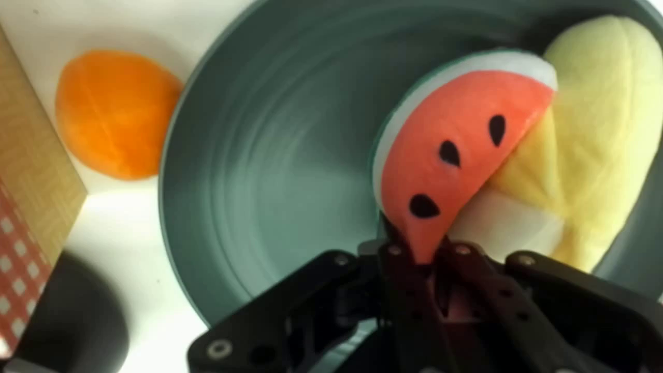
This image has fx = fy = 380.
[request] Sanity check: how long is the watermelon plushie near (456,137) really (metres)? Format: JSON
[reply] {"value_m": 0.078}
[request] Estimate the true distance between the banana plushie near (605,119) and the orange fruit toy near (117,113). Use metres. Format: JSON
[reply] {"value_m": 0.193}
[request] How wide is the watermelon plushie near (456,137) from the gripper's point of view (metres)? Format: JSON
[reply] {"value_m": 0.044}
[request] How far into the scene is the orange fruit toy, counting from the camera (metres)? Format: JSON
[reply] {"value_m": 0.156}
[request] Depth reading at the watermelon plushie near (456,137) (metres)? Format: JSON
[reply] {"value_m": 0.137}
